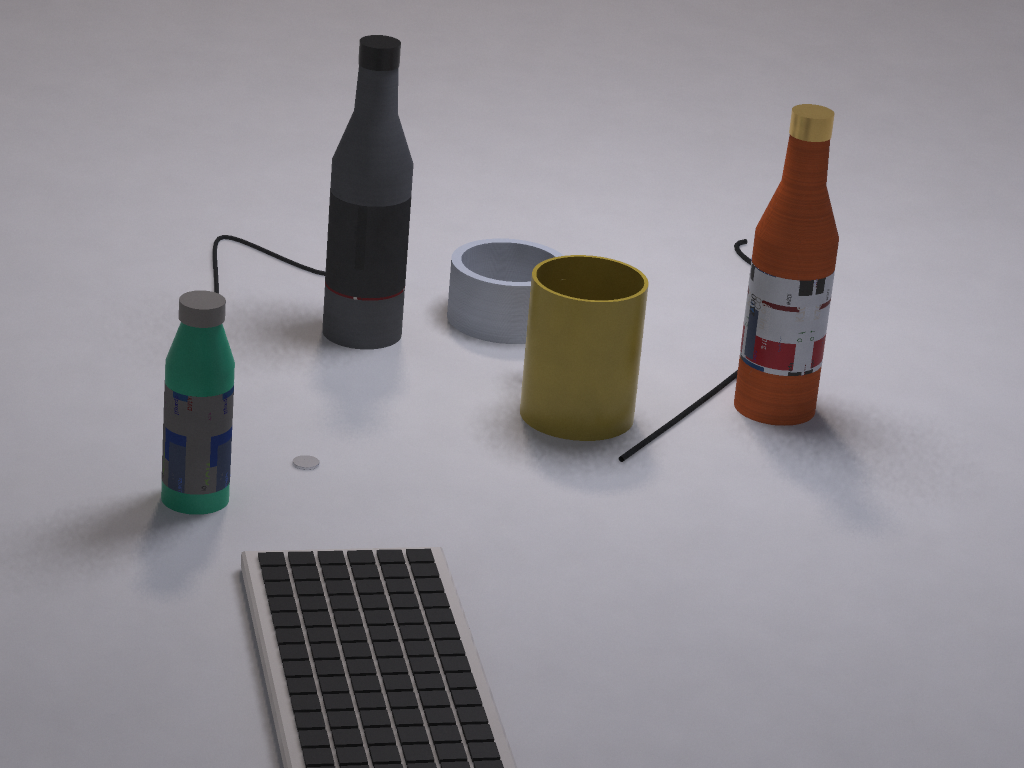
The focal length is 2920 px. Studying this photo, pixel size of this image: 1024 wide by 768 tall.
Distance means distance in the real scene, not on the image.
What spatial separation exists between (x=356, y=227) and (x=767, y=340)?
31.1 cm

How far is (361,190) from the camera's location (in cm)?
212.5

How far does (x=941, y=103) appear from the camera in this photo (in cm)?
278.2

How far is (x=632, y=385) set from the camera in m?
2.076

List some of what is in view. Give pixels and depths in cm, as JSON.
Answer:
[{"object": "mug", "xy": [583, 347], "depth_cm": 203.9}]

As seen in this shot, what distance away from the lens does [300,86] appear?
2.684m

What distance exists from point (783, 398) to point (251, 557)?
45.4cm

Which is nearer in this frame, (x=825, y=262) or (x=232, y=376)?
(x=232, y=376)

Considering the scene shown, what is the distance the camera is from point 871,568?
6.344ft

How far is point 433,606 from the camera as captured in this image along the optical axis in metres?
1.809

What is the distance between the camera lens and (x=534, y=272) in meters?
2.063

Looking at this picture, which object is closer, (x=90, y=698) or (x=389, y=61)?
(x=90, y=698)

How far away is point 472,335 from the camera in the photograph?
7.266 ft

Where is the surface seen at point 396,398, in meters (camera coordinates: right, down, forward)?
(-0.083, 0.010, 2.109)

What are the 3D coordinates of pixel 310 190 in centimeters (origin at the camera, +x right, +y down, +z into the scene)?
(-16.9, -16.3, 245.6)

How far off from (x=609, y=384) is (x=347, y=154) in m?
0.261

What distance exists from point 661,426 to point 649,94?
706 mm

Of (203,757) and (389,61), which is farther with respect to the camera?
(389,61)
